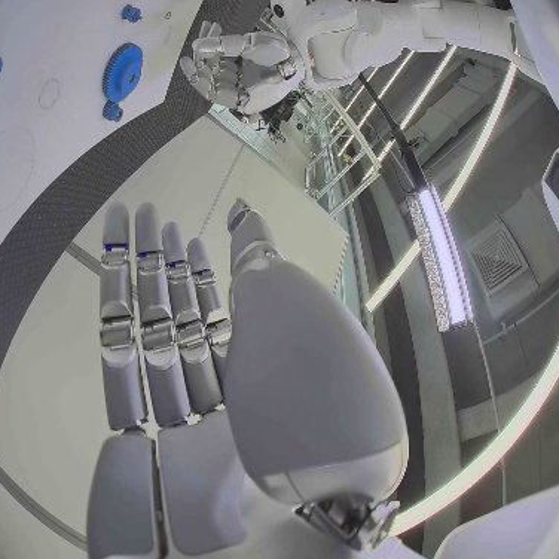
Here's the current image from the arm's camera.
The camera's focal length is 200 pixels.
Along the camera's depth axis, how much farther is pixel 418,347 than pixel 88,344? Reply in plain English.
Pixel 418,347 sits 137.1 centimeters further back.
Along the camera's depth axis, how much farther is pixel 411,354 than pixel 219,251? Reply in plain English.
Pixel 411,354 sits 96.5 centimeters further back.
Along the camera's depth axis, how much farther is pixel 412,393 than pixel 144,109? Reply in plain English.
Pixel 412,393 sits 165.8 centimeters further back.
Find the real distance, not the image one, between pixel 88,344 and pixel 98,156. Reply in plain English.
Best guess: 87.8 centimeters.
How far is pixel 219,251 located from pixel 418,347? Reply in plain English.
About 233.4 centimeters, straight-line.
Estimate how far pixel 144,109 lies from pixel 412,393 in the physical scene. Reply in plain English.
About 273.0 centimeters.
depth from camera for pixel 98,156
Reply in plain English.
17.9 centimeters from the camera.
